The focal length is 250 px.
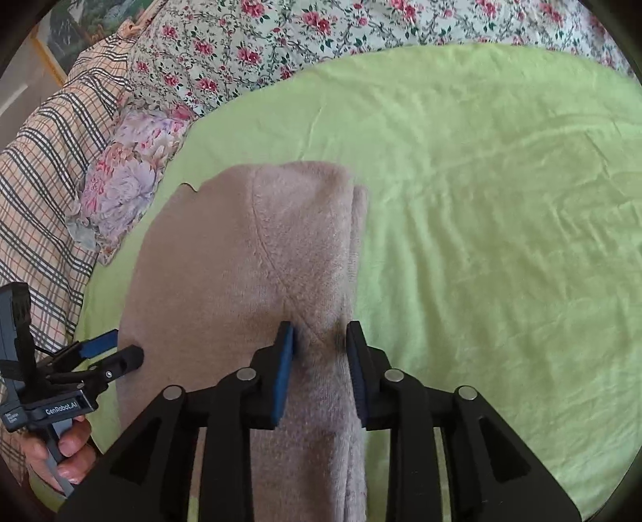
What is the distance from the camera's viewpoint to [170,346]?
149mm

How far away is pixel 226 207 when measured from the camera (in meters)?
0.194

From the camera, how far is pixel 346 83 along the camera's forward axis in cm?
30.3

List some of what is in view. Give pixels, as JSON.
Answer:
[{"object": "plaid cover", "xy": [43, 169]}]

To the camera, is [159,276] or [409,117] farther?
[409,117]

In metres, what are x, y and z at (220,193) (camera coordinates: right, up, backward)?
(-0.092, 0.067, -0.212)

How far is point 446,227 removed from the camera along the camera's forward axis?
177 mm

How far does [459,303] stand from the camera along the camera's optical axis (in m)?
0.141

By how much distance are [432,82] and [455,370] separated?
0.345 metres

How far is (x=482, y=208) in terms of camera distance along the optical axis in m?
0.168

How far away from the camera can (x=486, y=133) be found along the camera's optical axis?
0.633 feet

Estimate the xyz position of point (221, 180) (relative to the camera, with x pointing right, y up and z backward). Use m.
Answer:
(-0.098, 0.085, -0.226)

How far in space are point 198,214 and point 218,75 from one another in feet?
1.399

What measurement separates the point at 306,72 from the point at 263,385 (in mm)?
482

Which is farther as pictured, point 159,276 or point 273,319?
point 159,276

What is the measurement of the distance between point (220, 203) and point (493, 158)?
26.6 centimetres

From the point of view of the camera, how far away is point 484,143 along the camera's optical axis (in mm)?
192

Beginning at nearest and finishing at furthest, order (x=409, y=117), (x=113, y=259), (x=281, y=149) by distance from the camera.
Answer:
(x=409, y=117) < (x=281, y=149) < (x=113, y=259)
